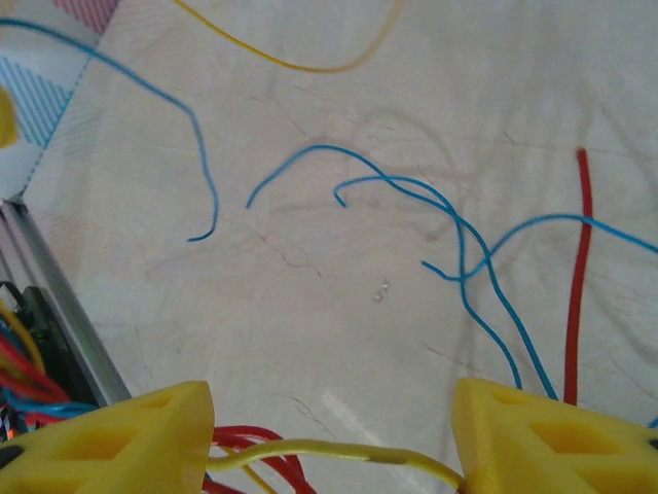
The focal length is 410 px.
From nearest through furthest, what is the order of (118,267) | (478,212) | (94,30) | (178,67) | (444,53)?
(478,212), (444,53), (118,267), (178,67), (94,30)

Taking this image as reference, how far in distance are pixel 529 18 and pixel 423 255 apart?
12.4 cm

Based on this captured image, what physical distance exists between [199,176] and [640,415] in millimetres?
287

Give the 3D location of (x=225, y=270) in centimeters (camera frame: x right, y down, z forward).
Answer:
(-6.5, 1.4, 26.5)

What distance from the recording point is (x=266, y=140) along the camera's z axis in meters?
0.27

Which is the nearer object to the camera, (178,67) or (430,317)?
(430,317)

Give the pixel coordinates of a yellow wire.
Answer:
[338, 450]

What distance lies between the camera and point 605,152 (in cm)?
15.8

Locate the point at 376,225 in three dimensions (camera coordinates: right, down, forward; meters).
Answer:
(0.027, -0.012, 0.209)

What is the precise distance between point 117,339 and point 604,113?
13.38 inches

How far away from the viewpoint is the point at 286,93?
275 millimetres

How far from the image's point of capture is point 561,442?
2.83 inches

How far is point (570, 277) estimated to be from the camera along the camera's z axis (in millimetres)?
154

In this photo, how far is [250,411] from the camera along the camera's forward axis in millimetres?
225

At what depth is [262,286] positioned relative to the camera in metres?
0.24

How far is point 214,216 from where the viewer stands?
0.29m

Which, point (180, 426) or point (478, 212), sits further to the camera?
point (478, 212)

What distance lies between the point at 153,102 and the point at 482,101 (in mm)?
310
